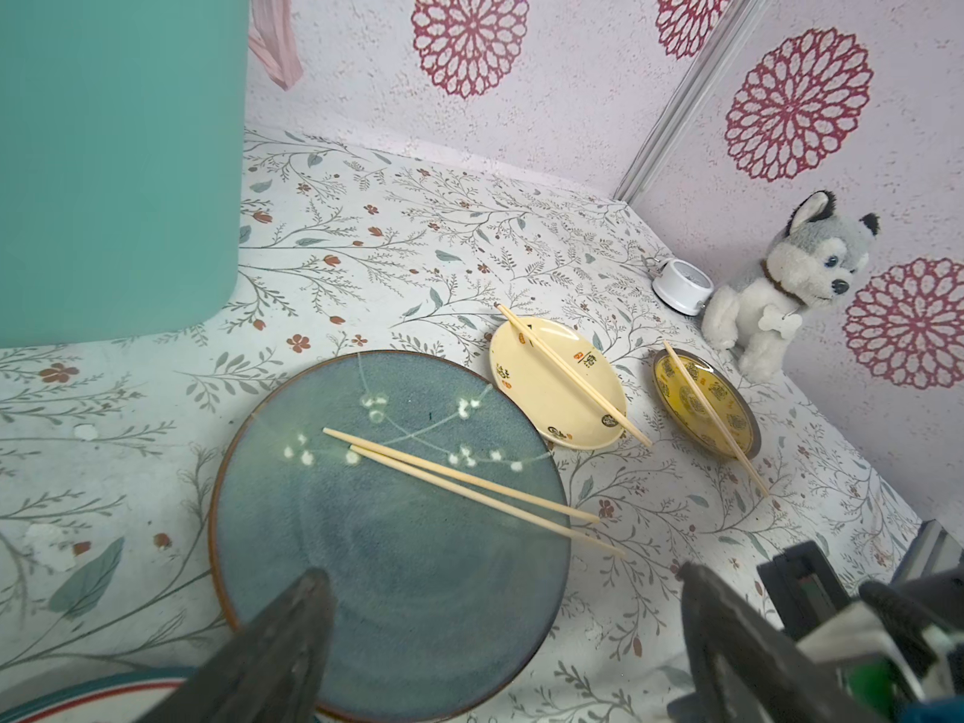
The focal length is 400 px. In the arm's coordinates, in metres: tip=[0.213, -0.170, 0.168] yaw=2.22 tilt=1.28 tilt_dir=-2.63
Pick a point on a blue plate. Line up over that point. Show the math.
Blue plate: pixel (447, 576)
Going straight down, the gripper lands at: (384, 693)
Gap right in the picture ≈ 0.023 m
Gap up in the picture ≈ 0.052 m
Picture right, in the arm's axes = (cos(yaw), sin(yaw)) = (cos(2.22), sin(2.22)) = (-0.605, 0.797)
Picture up, in the arm's axes = (-sin(yaw), cos(yaw)) = (-0.797, -0.605)
Move = gap right × picture right + gap up × picture up = 0.023 × (-0.605, 0.797) + 0.052 × (-0.797, -0.605) = (-0.055, -0.013) m
Goal = tip + move = (0.213, -0.170) + (-0.055, -0.013) = (0.158, -0.183) m
Length of the move = √((-0.055)² + (-0.013)²) = 0.057 m
Lined up before moving (within 0.02 m)? 0.057 ≥ 0.02, so no
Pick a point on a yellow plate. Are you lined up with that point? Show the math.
Yellow plate: pixel (564, 413)
Going straight down, the gripper lands at: (384, 693)
Gap right in the picture ≈ 0.115 m
Gap up in the picture ≈ 0.195 m
Picture right, in the arm's axes = (cos(yaw), sin(yaw)) = (cos(2.22), sin(2.22)) = (-0.605, 0.797)
Picture up, in the arm's axes = (-sin(yaw), cos(yaw)) = (-0.797, -0.605)
Move = gap right × picture right + gap up × picture up = 0.115 × (-0.605, 0.797) + 0.195 × (-0.797, -0.605) = (-0.225, -0.026) m
Goal = tip + move = (0.213, -0.170) + (-0.225, -0.026) = (-0.012, -0.196) m
Length of the move = √((-0.225)² + (-0.026)²) = 0.226 m
Lined up (within 0.02 m)? 0.226 ≥ 0.02, so no
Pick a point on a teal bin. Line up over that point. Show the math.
Teal bin: pixel (106, 86)
Going straight down, the gripper lands at: (384, 693)
Gap right in the picture ≈ -0.177 m
Gap up in the picture ≈ 0.160 m
Picture right, in the arm's axes = (cos(yaw), sin(yaw)) = (cos(2.22), sin(2.22)) = (-0.605, 0.797)
Picture up, in the arm's axes = (-sin(yaw), cos(yaw)) = (-0.797, -0.605)
Move = gap right × picture right + gap up × picture up = -0.177 × (-0.605, 0.797) + 0.160 × (-0.797, -0.605) = (-0.020, -0.238) m
Goal = tip + move = (0.213, -0.170) + (-0.020, -0.238) = (0.193, -0.408) m
Length of the move = √((-0.020)² + (-0.238)²) = 0.239 m
Lined up before moving (within 0.02 m)? 0.239 ≥ 0.02, so no
